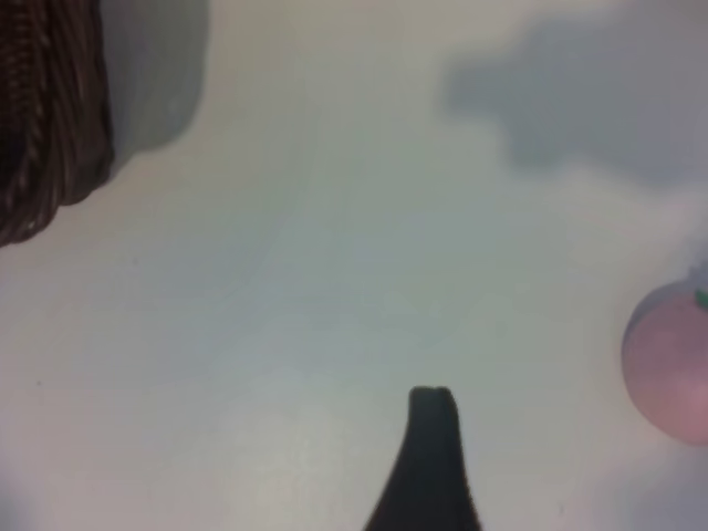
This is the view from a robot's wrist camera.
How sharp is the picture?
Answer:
Somewhat blurry and soft
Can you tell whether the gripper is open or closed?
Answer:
No, only one dark shape that may be part of the gripper shows at the bottom edge, so it's unclear.
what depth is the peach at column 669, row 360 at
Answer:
8.0 inches.
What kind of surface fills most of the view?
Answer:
A plain, pale, smooth surface
